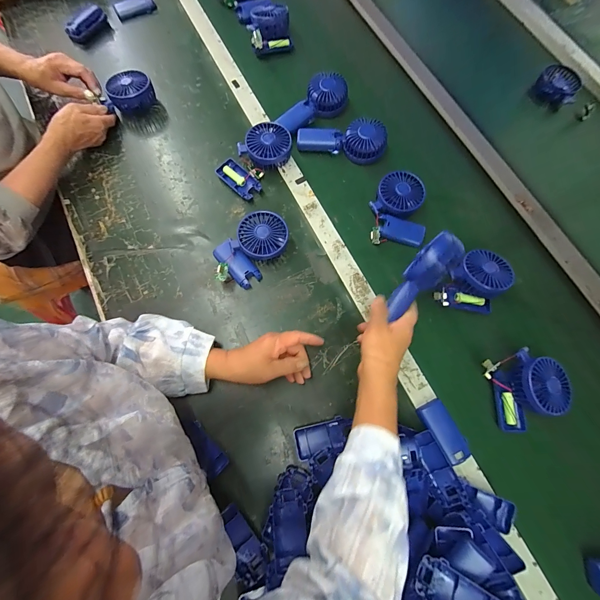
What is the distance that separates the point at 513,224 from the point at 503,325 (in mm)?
208

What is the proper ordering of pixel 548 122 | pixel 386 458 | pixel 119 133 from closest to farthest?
pixel 386 458 < pixel 119 133 < pixel 548 122

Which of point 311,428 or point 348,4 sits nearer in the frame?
point 311,428

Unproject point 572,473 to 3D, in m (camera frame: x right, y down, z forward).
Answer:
(0.456, 0.290, 0.483)

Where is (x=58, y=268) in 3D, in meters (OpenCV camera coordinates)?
(-0.593, -0.078, 0.709)

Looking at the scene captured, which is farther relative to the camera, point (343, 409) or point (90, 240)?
point (90, 240)

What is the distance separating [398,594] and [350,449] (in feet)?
0.390

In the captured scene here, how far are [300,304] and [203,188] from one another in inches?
11.77

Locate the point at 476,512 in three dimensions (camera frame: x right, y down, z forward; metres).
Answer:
(0.230, 0.277, 0.377)

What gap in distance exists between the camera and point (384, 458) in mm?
303

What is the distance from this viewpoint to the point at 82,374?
0.865 ft

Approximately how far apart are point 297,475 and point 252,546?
107 millimetres

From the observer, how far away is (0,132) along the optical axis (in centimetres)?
50.1

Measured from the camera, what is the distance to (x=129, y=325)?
0.430 meters

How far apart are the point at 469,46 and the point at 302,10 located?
50.0cm

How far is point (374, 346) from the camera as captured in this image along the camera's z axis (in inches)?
14.64

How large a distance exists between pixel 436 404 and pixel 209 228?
493mm

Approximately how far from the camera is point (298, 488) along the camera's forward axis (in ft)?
1.360

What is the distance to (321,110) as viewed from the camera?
62.2 cm

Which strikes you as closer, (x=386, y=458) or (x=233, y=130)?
(x=386, y=458)

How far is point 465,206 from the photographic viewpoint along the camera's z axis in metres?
0.605

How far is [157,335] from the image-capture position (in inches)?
16.60

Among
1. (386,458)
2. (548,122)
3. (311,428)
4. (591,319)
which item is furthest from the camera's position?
(548,122)
